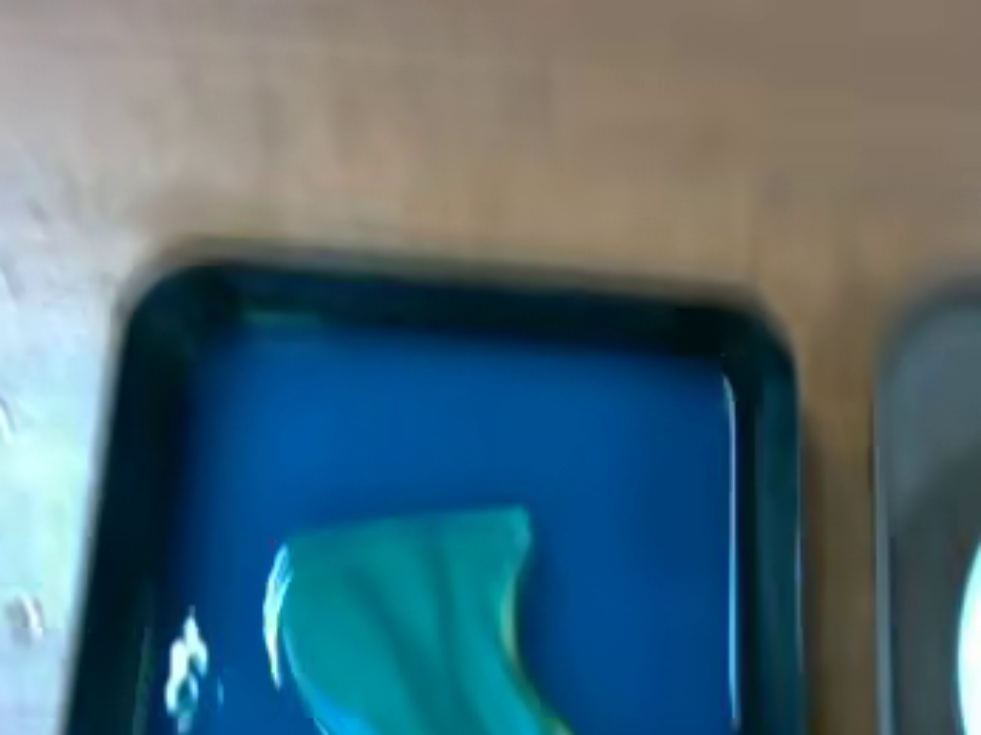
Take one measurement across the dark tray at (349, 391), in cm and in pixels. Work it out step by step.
Actual size ≈ 19.5 cm
Opposite edges: (80, 636), (798, 636)
Size in pixels = 798 − 80 = 718 px
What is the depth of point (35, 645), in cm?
25.9
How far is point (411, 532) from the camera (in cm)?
24.9
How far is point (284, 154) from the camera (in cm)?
30.0
